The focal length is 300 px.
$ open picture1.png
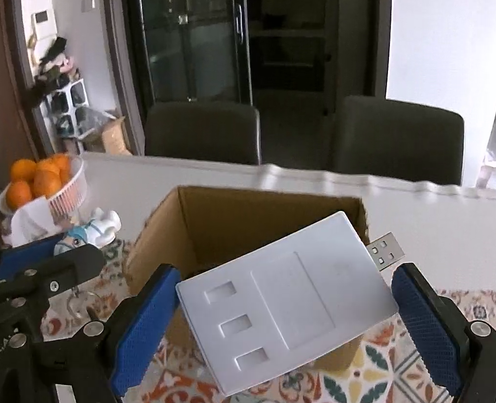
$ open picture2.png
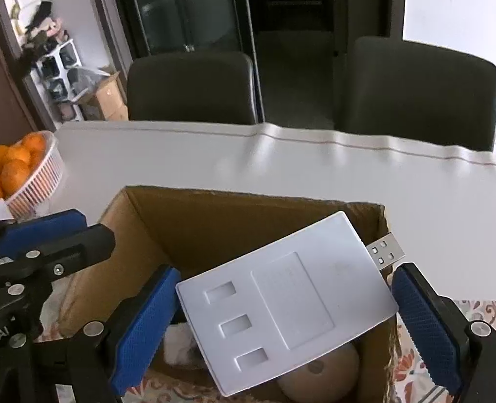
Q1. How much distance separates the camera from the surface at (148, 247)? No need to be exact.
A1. 0.3 meters

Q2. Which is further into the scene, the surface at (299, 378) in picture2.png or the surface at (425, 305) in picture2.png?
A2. the surface at (299, 378) in picture2.png

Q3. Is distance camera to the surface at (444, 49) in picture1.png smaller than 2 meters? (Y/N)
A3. Y

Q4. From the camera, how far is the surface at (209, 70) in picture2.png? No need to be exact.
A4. 0.6 meters

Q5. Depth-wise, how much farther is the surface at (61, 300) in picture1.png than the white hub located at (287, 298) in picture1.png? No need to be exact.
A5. 0.3 meters

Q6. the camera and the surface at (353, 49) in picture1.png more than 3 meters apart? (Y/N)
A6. N

